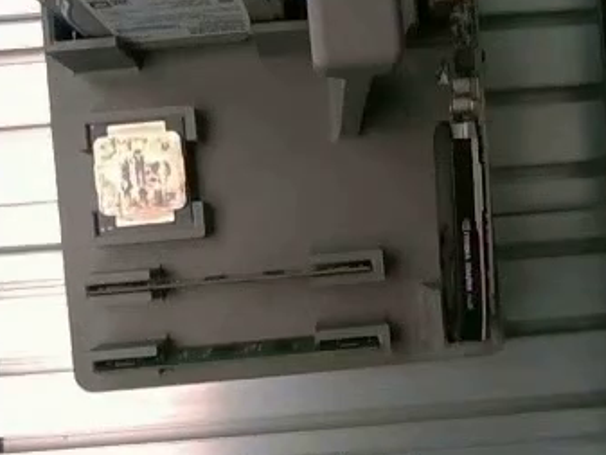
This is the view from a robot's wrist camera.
Distance of the spot at pixel 403,428 from the lens (centimetres)? Reply in plain English.
Depth: 35.8 cm.
If you measured straight from the spot at pixel 567,294 to the brownish card at 463,216 with a ruler, what would you get (centimetres)? Reply in plain English.
Straight line: 11.3 cm.
Check which of the brownish card at 463,216 and the square silver processor chip at 141,171 is farther from the camera. Reply in plain English.
The square silver processor chip is further.
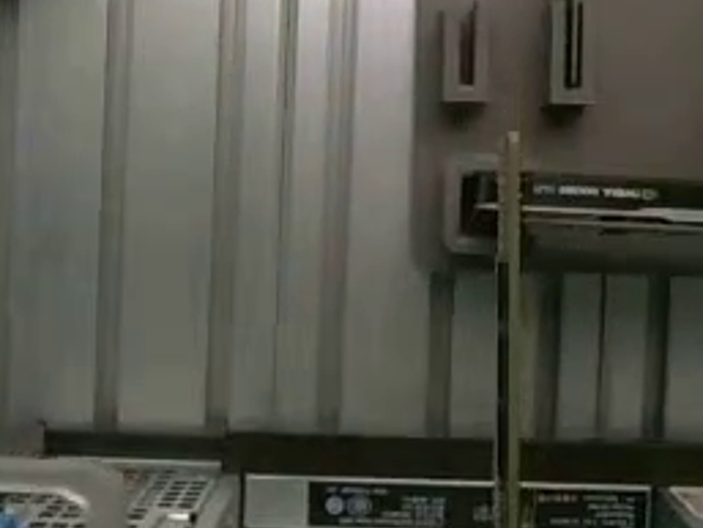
Distance of the spot at pixel 414,485 from the lens (centimetres)? Reply in plain English.
Depth: 38.1 cm.
If you measured straight from the spot at pixel 488,288 to the spot at pixel 480,406 with a ruler, what would you get (centimetres)? Reply in plain English.
Straight line: 4.3 cm.
Check which of the spot at pixel 28,146 and the spot at pixel 655,181 is farther from the camera. Reply in plain English.
The spot at pixel 28,146 is further.
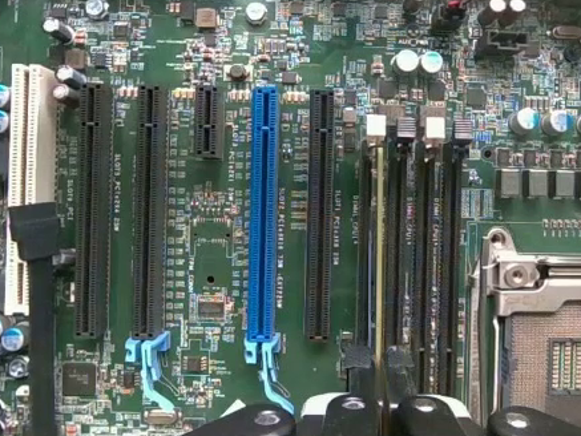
Distance of the green motherboard at 184,33 from the lens (centimetres)? Reply in plain English.
Depth: 19.5 cm.
If you measured straight from the empty silver processor socket at 568,358 to the green motherboard at 184,33 with a ruler, what would you get (centimetres)? Reply in plain English.
Straight line: 19.0 cm.
